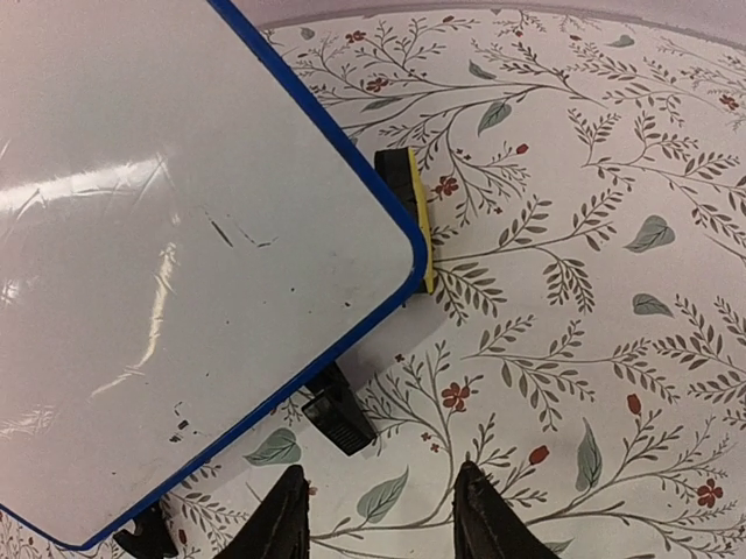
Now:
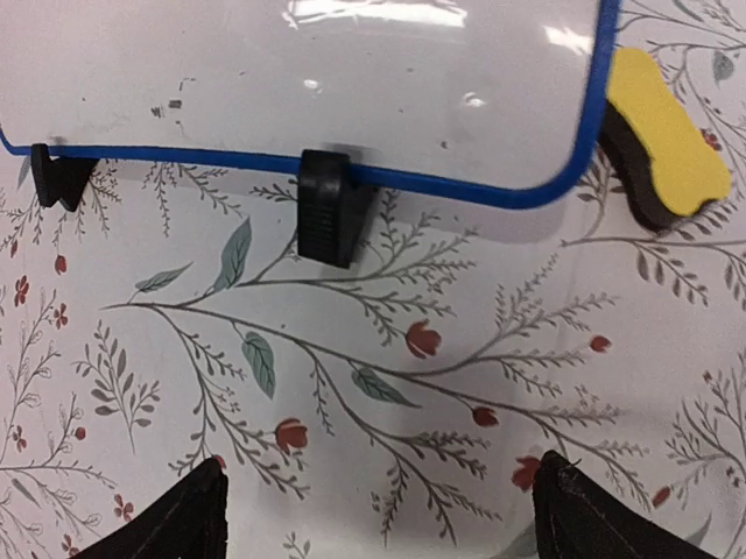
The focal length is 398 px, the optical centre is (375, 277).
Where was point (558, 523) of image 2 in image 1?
on the gripper
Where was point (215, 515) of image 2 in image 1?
on the gripper
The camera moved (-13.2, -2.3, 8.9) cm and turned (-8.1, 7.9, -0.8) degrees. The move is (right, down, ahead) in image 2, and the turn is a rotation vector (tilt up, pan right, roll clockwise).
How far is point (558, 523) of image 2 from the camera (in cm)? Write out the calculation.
In image 1: it moves with the camera, so can't triangulate
Depth ≈ 8.0 cm
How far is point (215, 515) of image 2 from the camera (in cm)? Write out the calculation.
In image 1: it moves with the camera, so can't triangulate
Depth ≈ 8.9 cm
